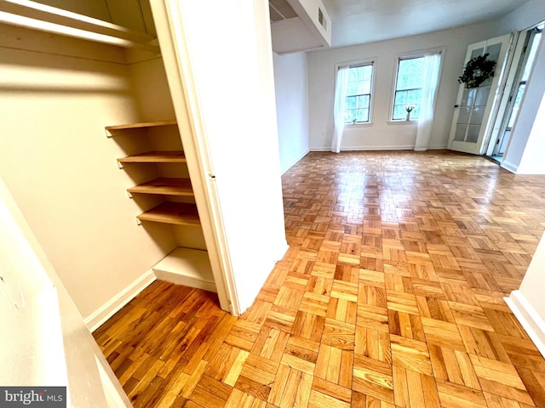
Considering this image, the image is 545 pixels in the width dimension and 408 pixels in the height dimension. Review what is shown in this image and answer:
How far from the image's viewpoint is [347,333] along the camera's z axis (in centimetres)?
118

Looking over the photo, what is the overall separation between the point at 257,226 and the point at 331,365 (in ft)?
2.68

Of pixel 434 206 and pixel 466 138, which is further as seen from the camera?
pixel 466 138

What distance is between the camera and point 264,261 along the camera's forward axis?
158 cm

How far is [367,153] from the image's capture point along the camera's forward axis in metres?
5.48

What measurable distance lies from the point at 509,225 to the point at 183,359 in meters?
2.81

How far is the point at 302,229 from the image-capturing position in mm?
2262

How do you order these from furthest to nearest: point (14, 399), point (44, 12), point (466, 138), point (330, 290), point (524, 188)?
point (466, 138) → point (524, 188) → point (330, 290) → point (44, 12) → point (14, 399)

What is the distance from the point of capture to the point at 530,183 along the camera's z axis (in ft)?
9.63

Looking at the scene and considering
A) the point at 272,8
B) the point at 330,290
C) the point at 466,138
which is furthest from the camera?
the point at 466,138

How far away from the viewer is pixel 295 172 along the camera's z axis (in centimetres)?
429

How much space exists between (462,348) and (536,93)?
4.04 metres

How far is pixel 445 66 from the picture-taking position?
4660 millimetres

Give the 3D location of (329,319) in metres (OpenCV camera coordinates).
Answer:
(0.32, 0.65, 1.27)

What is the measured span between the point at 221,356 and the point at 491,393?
3.78 ft

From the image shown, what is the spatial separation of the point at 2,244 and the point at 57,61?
1.30 m

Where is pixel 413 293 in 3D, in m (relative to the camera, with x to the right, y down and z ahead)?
(0.87, 0.56, 1.39)

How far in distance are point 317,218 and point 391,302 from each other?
121cm

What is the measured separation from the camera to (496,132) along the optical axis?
13.8 ft

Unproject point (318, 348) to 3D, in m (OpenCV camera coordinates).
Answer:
(0.23, 0.72, 1.12)

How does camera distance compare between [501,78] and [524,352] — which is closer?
[524,352]

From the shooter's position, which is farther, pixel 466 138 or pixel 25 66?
pixel 466 138

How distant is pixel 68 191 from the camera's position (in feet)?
3.95
